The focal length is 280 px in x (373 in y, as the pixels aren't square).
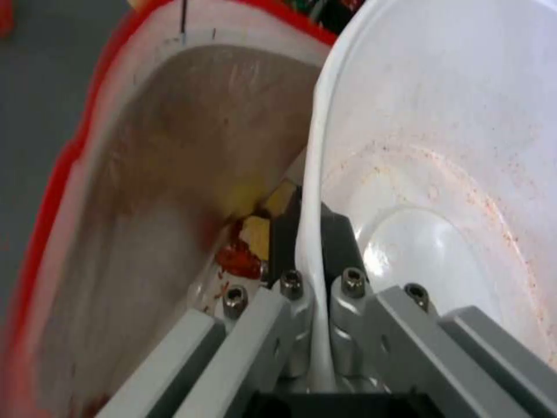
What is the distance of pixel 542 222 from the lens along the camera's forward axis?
18.8 cm

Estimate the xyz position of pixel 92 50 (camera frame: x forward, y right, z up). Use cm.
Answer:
(41.1, -27.7, 17.5)

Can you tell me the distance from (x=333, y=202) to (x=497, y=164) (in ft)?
0.392

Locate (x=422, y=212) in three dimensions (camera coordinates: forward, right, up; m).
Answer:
(0.199, 0.101, -0.002)

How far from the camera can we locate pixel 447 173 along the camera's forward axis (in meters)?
0.205

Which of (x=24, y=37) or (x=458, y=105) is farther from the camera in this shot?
(x=24, y=37)

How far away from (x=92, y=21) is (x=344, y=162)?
0.452 m

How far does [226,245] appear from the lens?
0.392 m

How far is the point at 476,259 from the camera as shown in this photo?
0.647 ft

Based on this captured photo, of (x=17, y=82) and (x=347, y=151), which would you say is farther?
(x=17, y=82)

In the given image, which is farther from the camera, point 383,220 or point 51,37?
point 51,37

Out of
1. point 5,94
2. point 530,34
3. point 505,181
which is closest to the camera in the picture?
point 530,34

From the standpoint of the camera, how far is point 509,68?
0.174 m

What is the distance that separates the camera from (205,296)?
37.4cm

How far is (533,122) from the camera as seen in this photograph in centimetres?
18.0

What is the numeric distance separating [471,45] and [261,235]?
29.2 centimetres

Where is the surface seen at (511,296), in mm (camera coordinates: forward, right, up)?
(192, 159, -45)

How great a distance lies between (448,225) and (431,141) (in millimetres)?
47

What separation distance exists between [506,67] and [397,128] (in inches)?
2.64

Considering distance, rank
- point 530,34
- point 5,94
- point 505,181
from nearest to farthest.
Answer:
point 530,34, point 505,181, point 5,94

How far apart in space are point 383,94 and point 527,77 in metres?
0.086

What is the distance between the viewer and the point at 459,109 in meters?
0.192

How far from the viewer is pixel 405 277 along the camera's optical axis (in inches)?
7.32
